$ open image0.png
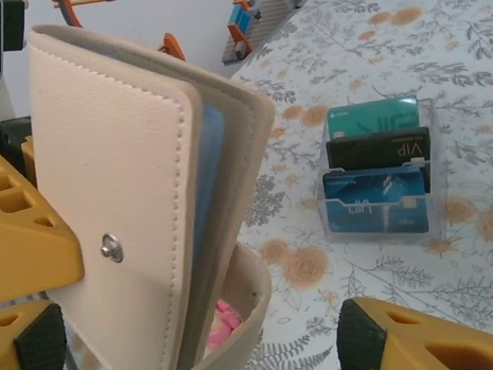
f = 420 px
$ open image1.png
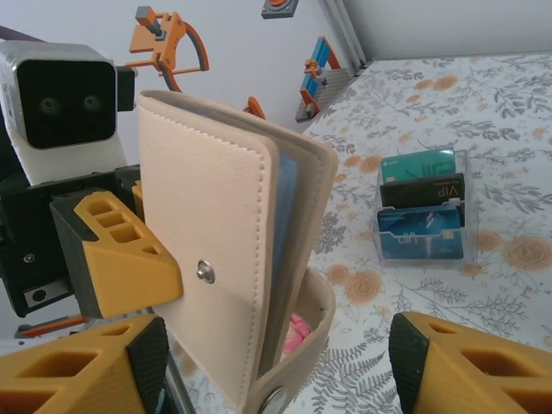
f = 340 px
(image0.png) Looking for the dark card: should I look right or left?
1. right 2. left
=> 1.
